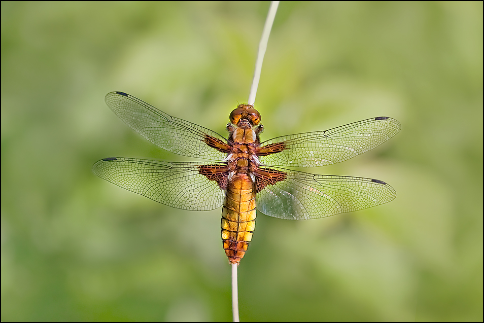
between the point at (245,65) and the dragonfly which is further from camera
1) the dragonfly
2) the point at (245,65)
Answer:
2
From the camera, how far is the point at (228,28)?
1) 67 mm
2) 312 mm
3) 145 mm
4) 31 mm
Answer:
3
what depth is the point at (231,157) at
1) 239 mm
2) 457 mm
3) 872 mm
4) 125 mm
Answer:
4
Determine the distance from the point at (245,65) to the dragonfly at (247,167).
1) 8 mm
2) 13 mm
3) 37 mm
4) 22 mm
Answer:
3
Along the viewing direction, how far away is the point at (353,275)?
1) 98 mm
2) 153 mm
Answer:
2
